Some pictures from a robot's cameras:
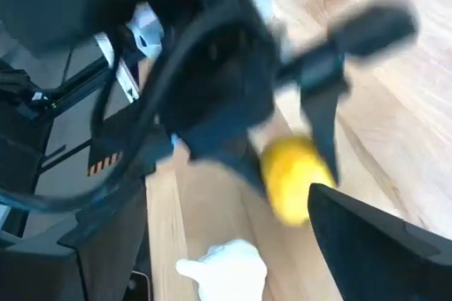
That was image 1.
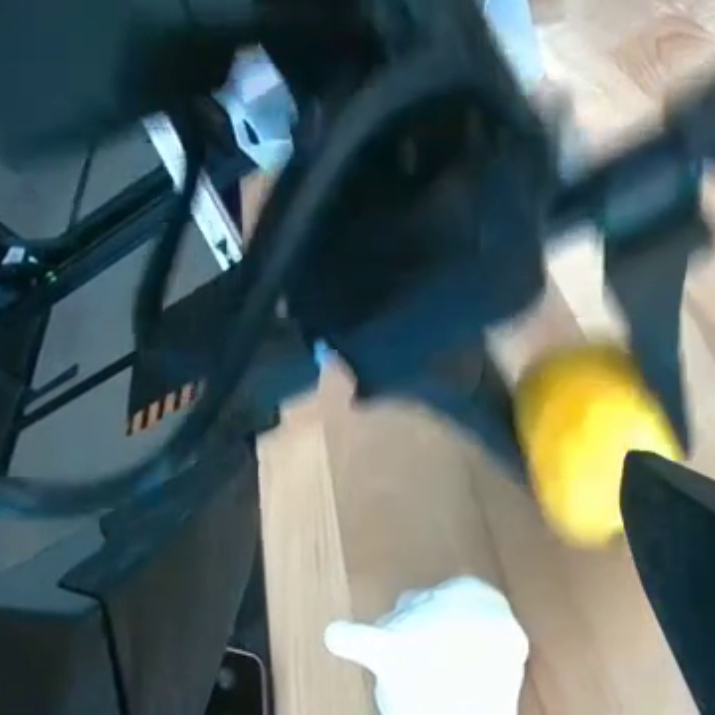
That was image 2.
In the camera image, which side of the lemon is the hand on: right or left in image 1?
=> left
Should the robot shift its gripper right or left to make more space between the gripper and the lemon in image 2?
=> left
